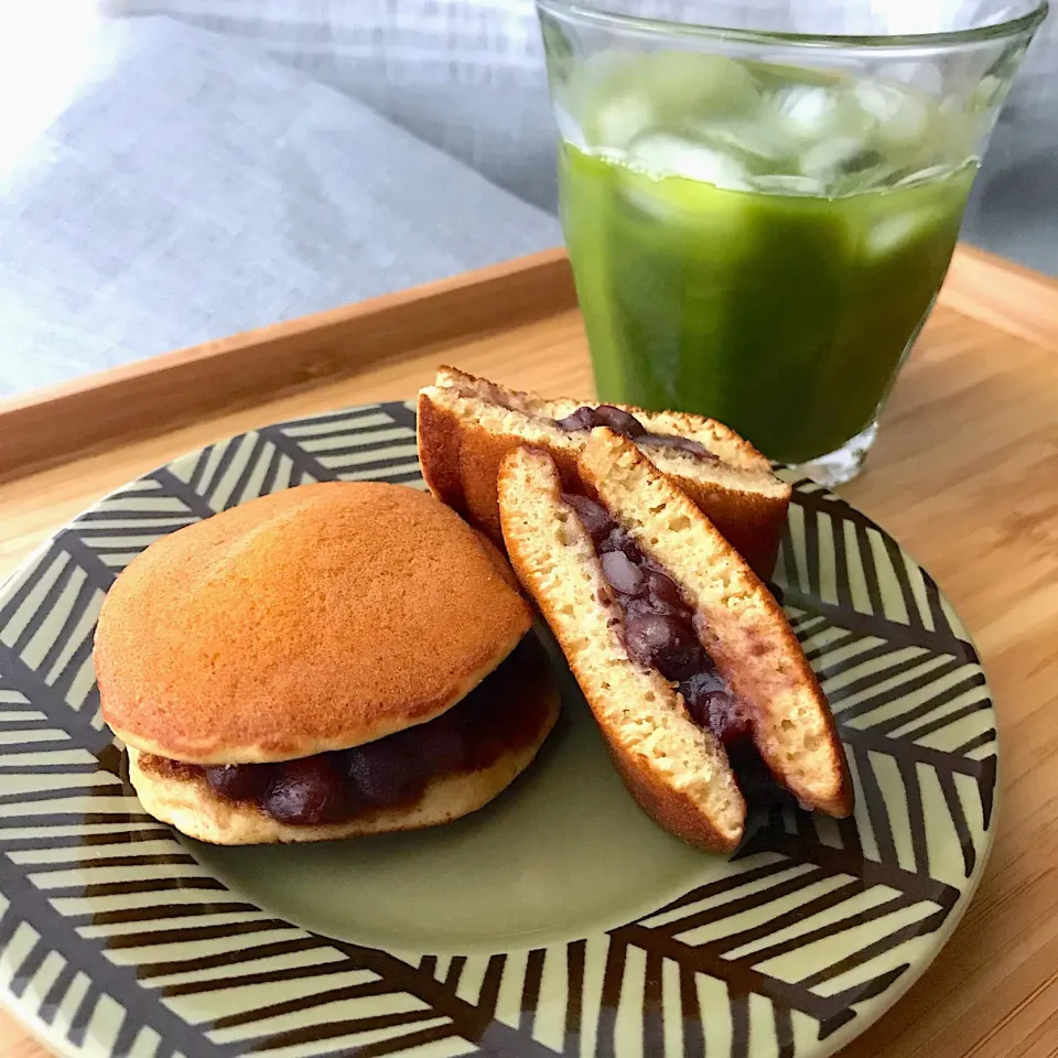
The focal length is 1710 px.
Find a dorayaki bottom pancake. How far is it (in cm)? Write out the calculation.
Pixel: (366, 770)
Opposite edges: (151, 813), (554, 721)
Apparent size = sqrt((554 - 151)**2 + (813 - 721)**2) = 413 px
Physical size ~ 7.5 cm
Depth = focal length * physical size / apparent size = 1710 * 7.5 / 413 = 31.1 cm
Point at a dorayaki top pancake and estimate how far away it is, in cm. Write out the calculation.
Pixel: (303, 624)
Opposite edges: (98, 673), (508, 574)
Apparent size = sqrt((508 - 98)**2 + (673 - 574)**2) = 422 px
Physical size ~ 7.7 cm
Depth = focal length * physical size / apparent size = 1710 * 7.7 / 422 = 31.2 cm
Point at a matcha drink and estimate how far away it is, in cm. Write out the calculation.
Pixel: (757, 236)
Opposite edges: (559, 120), (916, 328)
Apparent size = sqrt((916 - 559)**2 + (328 - 120)**2) = 413 px
Physical size ~ 9.0 cm
Depth = focal length * physical size / apparent size = 1710 * 9.0 / 413 = 37.3 cm
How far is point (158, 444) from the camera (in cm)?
42.0
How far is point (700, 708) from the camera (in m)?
0.312
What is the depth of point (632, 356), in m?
0.402
